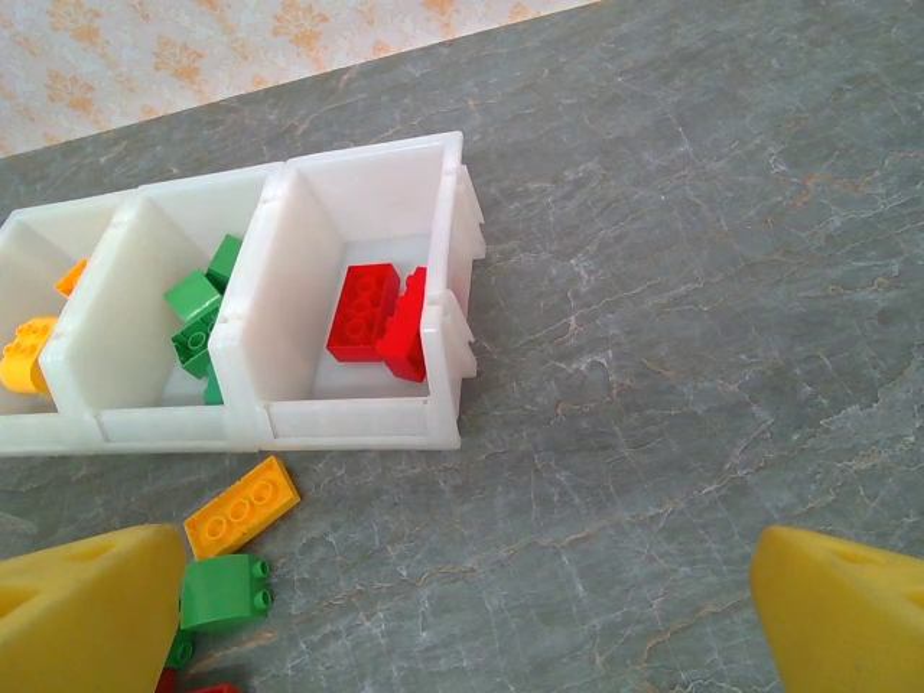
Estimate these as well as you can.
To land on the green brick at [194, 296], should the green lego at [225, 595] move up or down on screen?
up
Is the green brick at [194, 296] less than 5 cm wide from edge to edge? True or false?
true
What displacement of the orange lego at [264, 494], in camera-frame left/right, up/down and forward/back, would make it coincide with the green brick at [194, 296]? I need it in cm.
left by 7.6 cm, up by 12.0 cm, forward by 7.3 cm
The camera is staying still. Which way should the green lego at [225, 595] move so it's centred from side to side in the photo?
right
